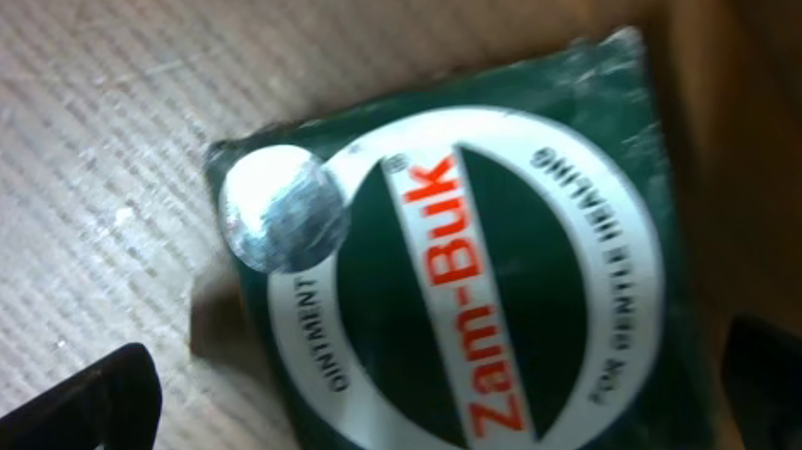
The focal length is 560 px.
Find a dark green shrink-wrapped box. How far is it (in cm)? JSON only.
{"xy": [466, 302], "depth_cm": 7.9}
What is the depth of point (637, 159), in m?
0.07
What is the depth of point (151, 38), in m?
0.10
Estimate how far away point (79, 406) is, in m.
0.08
